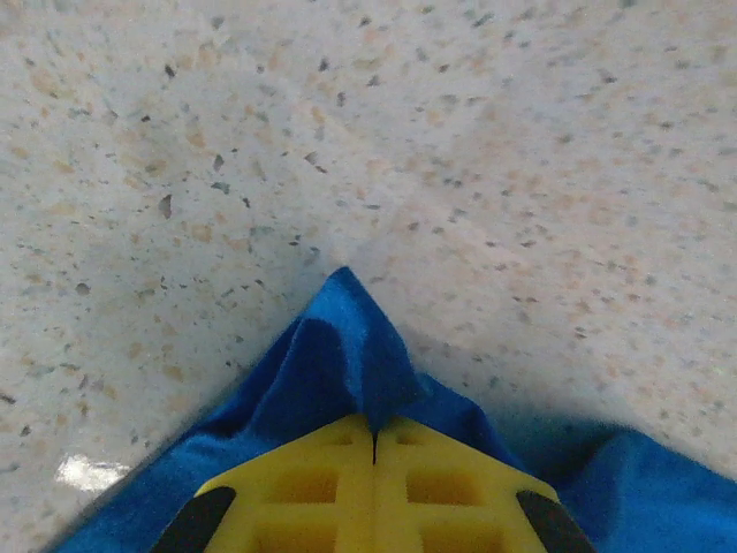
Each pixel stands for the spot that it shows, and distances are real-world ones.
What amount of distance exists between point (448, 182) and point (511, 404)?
65 mm

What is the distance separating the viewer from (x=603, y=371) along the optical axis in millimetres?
132

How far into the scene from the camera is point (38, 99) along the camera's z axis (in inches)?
2.80

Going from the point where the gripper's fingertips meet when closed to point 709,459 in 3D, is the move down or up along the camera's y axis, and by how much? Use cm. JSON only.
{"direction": "down", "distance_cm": 3.3}

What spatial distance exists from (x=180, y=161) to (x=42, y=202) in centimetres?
2.3

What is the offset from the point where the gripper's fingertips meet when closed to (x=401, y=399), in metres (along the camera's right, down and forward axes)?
(0.006, -0.008, 0.001)

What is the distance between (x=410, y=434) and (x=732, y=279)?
0.125 meters

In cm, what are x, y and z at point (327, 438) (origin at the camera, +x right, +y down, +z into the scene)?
(-0.7, 2.9, 7.9)

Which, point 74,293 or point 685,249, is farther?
point 685,249

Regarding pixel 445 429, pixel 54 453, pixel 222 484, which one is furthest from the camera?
pixel 445 429

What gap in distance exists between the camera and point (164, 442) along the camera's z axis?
0.309 feet

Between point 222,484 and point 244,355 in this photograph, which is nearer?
point 222,484

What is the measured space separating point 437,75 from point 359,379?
0.064 meters

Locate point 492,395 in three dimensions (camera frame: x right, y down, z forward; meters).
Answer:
(0.033, 0.032, 0.120)

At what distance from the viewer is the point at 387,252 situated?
0.324ft

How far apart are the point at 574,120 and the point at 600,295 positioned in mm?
48

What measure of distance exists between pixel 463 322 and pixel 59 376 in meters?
0.086

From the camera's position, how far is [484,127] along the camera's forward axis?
0.098 m

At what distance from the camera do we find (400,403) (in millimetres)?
94

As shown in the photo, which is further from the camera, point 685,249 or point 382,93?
point 685,249

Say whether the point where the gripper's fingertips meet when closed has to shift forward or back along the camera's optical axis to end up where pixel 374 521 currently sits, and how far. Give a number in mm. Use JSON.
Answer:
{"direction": "back", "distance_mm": 36}

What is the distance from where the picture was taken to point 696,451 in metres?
0.160

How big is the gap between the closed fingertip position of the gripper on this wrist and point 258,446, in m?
0.025

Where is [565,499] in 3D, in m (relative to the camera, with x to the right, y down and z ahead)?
(0.061, 0.069, 0.137)

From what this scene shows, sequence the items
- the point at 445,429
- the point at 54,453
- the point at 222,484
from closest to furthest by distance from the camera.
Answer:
the point at 222,484 < the point at 54,453 < the point at 445,429

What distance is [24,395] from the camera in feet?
0.272

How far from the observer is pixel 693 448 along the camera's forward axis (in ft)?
0.521
